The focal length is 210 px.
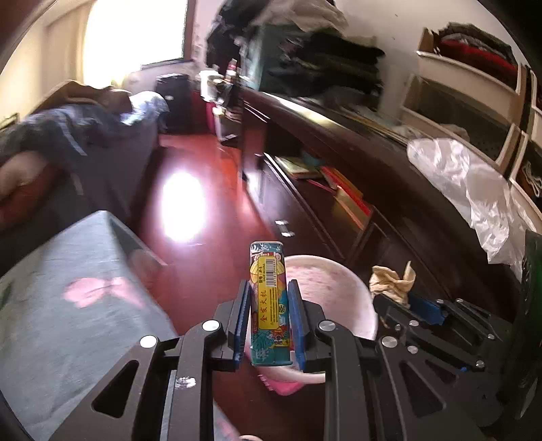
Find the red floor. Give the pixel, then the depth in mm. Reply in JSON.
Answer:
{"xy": [210, 258], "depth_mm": 899}

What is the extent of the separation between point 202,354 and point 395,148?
405mm

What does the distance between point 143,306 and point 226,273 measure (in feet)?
2.13

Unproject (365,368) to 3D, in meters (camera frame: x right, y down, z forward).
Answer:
(0.038, 0.053, 0.062)

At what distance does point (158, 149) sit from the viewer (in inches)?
68.95

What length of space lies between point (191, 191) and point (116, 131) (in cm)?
68.3

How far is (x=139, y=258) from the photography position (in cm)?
39.6

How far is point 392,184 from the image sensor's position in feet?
0.93

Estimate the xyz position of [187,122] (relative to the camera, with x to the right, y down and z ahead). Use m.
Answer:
(-0.994, -1.377, 2.183)

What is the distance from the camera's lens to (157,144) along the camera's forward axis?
1.64 m

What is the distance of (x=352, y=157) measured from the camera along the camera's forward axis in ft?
1.18

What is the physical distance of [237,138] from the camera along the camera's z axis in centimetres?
179.8

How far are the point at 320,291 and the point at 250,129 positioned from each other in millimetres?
913

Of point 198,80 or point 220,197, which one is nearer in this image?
point 220,197

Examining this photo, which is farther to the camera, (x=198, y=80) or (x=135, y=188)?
(x=198, y=80)

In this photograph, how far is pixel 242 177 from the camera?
137.7 centimetres

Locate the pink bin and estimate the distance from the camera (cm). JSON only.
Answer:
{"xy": [339, 292], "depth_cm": 38.1}

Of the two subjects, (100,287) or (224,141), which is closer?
(100,287)

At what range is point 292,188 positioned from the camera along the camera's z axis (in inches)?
26.66
